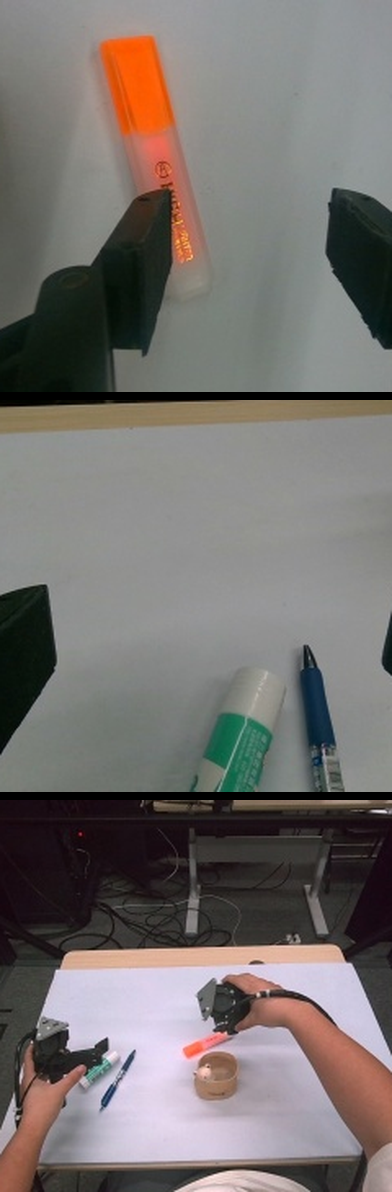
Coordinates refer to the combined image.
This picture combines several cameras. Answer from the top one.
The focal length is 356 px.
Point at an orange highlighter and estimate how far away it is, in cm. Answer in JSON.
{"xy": [154, 155], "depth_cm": 15.0}
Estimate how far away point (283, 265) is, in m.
0.20
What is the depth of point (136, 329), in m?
0.07
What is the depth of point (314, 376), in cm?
20.7
